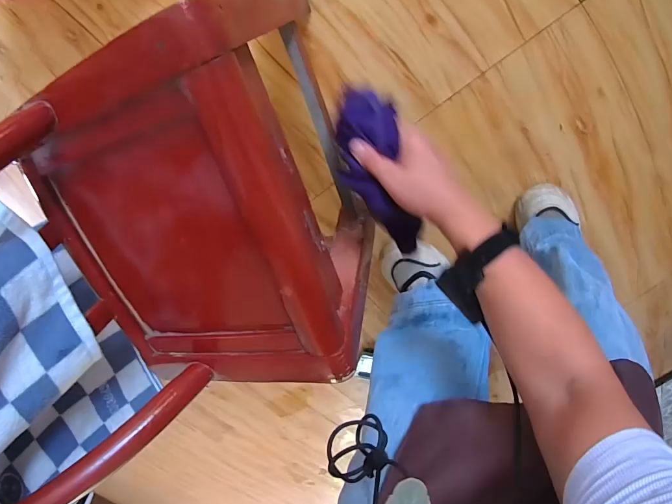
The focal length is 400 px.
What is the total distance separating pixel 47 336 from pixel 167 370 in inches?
6.35

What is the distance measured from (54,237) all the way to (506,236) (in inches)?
17.52

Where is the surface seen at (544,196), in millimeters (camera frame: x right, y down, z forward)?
(323, -80, 549)

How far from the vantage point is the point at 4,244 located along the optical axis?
11.05 inches

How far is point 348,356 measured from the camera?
38.9 centimetres

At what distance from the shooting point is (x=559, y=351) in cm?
27.1

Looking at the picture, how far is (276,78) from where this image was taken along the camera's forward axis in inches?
21.10

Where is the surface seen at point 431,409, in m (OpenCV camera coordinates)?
(0.111, 0.177, 0.420)

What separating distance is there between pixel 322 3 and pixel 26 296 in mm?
498

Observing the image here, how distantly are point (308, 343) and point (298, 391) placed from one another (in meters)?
0.687

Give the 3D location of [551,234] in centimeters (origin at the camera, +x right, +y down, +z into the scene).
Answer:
(30.9, -2.2, 50.9)

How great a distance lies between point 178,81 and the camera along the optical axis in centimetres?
24.2

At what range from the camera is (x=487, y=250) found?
1.082ft

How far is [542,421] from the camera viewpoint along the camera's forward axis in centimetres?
27.4

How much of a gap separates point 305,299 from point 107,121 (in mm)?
223

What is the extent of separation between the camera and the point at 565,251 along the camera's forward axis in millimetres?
473

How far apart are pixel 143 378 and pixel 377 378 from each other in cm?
36.4

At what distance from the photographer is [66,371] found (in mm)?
336
